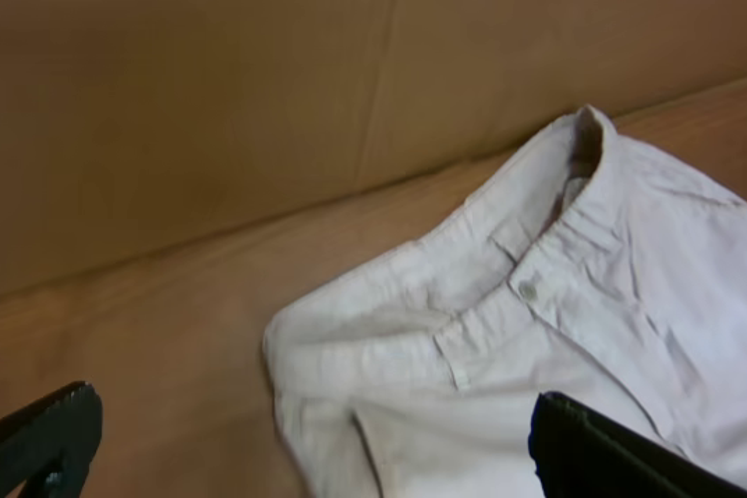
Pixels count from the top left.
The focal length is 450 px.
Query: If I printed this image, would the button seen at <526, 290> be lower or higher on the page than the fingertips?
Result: Higher.
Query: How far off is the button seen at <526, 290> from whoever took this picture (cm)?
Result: 42.0 centimetres.
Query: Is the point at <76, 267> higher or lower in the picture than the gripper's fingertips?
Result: Higher.
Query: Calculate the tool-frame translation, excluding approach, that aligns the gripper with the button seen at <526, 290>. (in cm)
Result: Right 19.3 centimetres, down 14.8 centimetres.
